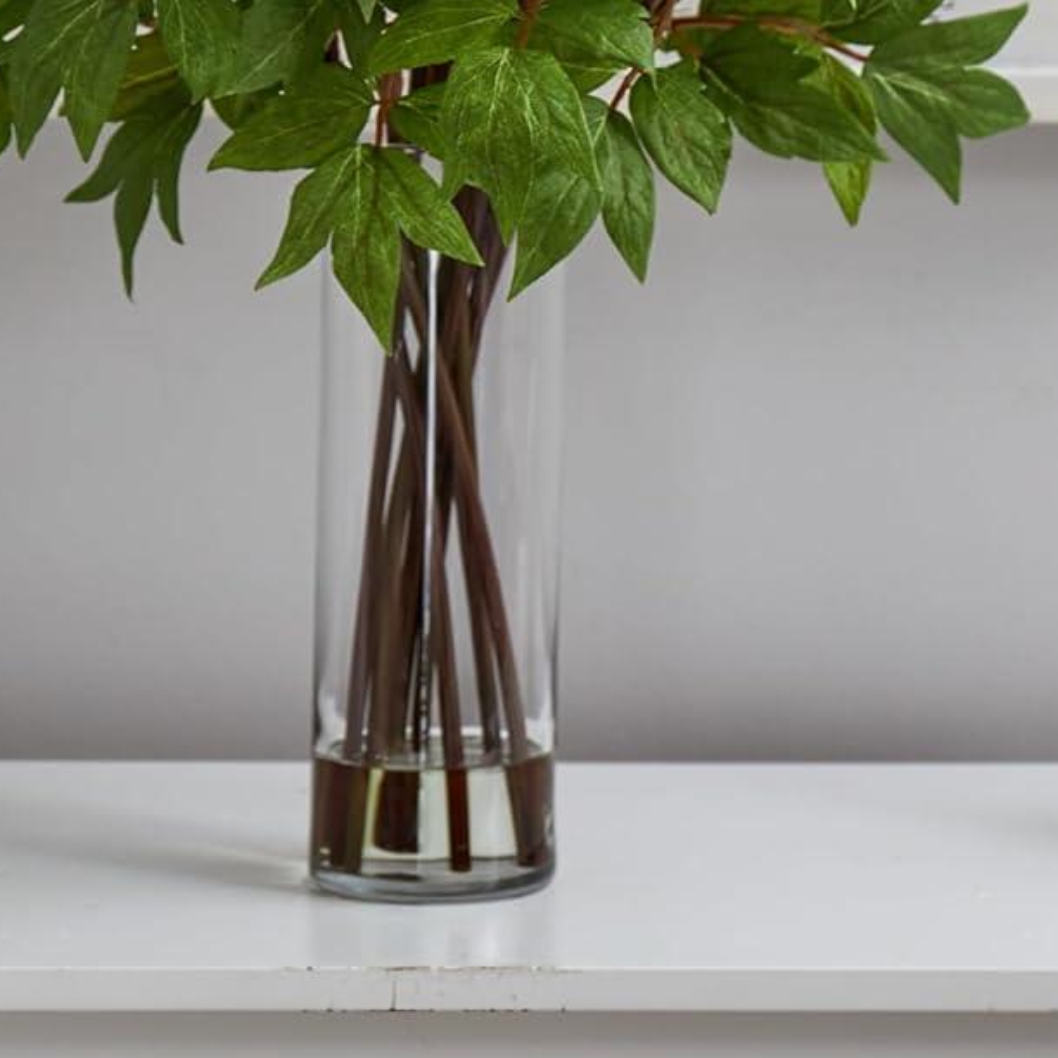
> What's the biggest dimension of the clear glass vase @ (438, 586)? Roughly is fine.
0.3 m.
> how wide would u say the clear glass vase @ (438, 586) is
Roughly is fine.
0.1 m.
> Give me the depth of the clear glass vase @ (438, 586).
A) 1.7 m B) 2.7 m C) 1.1 m
A
